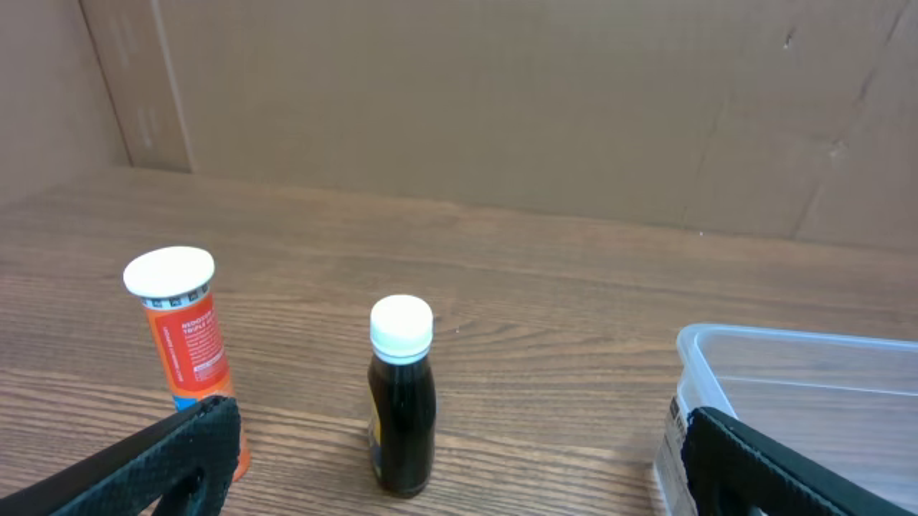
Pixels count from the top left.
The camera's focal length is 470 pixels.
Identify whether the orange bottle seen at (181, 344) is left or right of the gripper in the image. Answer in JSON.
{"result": "left"}
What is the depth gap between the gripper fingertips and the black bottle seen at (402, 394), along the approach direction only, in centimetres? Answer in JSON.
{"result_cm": 9.9}
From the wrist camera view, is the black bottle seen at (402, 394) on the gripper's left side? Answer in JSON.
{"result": true}
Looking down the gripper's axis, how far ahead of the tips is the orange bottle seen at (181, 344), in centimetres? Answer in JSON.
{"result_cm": 9.3}
